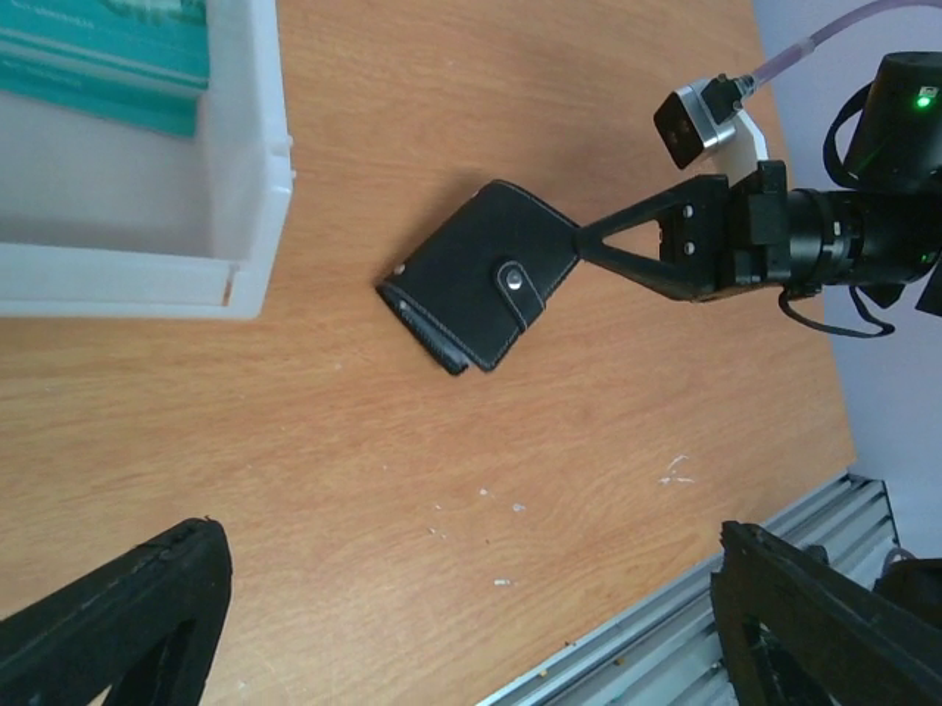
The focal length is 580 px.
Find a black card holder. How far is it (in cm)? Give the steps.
Pixel: (476, 286)
Endpoints: (420, 341), (558, 212)
Span in the image = sqrt((558 - 420)**2 + (341 - 212)**2) = 189 px
True span ~ 11.3 cm
Depth = focal length * true span / span in the image = 580 * 11.3 / 189 = 34.7 cm
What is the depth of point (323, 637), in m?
0.278
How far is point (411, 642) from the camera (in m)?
0.305
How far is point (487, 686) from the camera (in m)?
0.329
